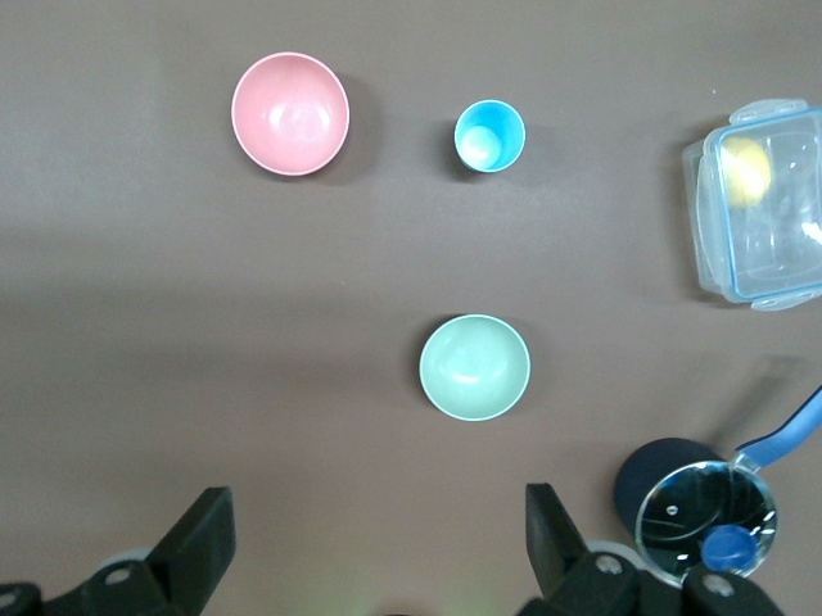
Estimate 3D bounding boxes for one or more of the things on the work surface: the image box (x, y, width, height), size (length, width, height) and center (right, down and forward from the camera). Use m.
pink bowl: [231, 53, 118, 123], [0.133, 0.128, 0.042], [-0.139, -0.227, 0.590] m
blue cup: [455, 100, 70, 73], [0.076, 0.076, 0.041], [0.093, -0.202, 0.590] m
mint green bowl: [420, 314, 110, 107], [0.133, 0.127, 0.036], [0.081, 0.074, 0.637] m

